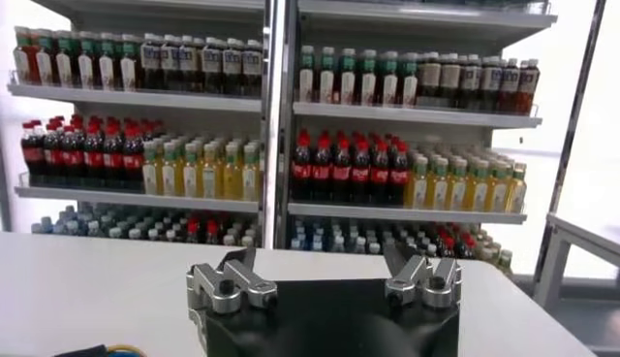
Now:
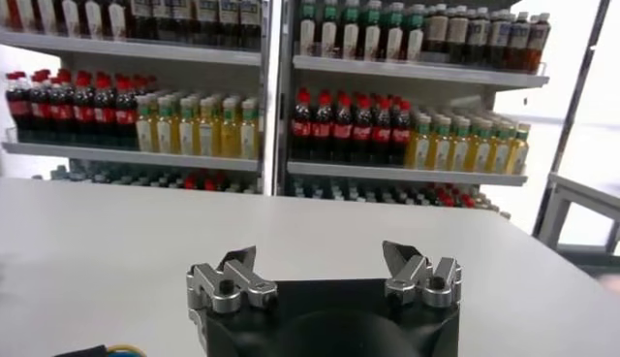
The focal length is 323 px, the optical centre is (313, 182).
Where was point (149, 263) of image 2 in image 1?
[146, 331]
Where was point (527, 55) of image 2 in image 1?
[519, 98]
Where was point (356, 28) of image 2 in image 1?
[353, 76]
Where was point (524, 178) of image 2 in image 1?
[524, 217]
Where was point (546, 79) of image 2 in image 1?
[540, 120]
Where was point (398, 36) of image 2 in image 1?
[393, 82]
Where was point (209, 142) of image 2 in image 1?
[212, 184]
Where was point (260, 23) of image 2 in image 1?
[261, 73]
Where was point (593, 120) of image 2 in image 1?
[592, 154]
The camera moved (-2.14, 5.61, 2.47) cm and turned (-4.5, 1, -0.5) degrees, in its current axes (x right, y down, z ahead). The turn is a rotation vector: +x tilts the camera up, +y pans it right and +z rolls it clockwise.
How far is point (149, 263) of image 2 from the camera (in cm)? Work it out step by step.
In image 1: (146, 331)
Lens distortion: small
Corrected for the turn = (146, 331) rotated by (4.5, -1, 0.5) degrees = (143, 301)
Disparity in y = 301 - 263 = 38 px
Pixels from centre = 301 - 182 = 119 px
Depth = (focal length × move down - pixels from centre × move ahead) / disparity = (323 × 5.61 - 119 × 2.47) / 38 = (1812.03 - 293.93) / 38 = 1518.1 / 38 = 39.9 cm
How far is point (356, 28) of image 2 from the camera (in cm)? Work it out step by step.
In image 1: (353, 76)
Lens distortion: small
Corrected for the turn = (353, 76) rotated by (4.5, -1, 0.5) degrees = (349, 48)
Disparity in y = 48 - 28 = 20 px
Pixels from centre = 48 - 182 = -134 px
Depth = (focal length × move down - pixels from centre × move ahead) / disparity = (323 × 5.61 - (-134) × 2.47) / 20 = (1812.03 - (-330.98)) / 20 = 2143.01 / 20 = 107.2 cm
